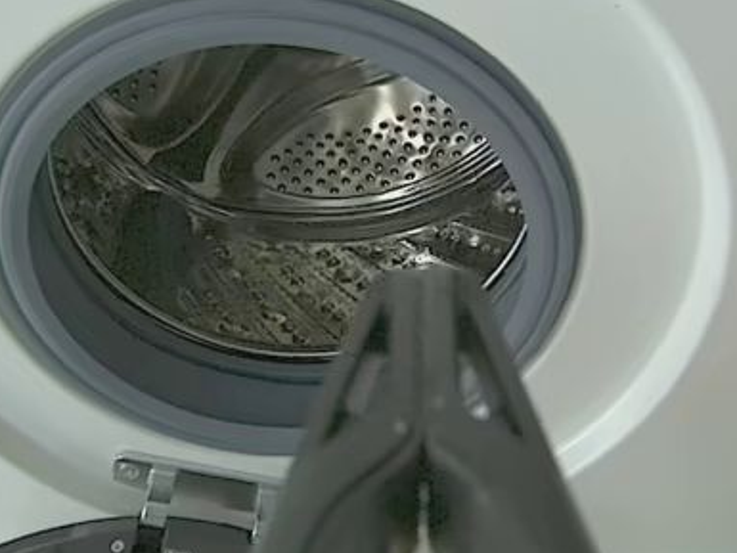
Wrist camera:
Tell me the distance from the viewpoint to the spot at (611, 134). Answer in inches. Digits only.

19.2

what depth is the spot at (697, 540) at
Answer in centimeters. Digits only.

69.9

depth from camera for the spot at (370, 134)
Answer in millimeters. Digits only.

918

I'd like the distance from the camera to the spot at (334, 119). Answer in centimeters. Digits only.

90.9

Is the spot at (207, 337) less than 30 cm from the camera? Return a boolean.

False

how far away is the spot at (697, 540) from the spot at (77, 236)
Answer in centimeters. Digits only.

49.5

